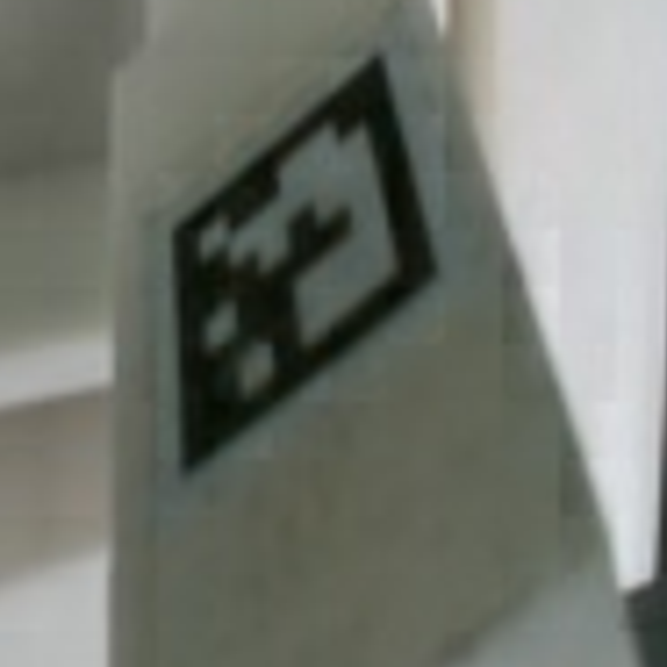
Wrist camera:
Input: Which is nearer in depth, the point at x=247, y=247 or the point at x=570, y=383?
Output: The point at x=247, y=247
Input: the camera and the point at x=10, y=247 more than 300mm apart? (Y/N)
Output: N
Input: Pick the farther one: the point at x=82, y=211 or the point at x=469, y=405.
Output: The point at x=82, y=211
Input: what depth is the point at x=563, y=620 at
Output: 68mm
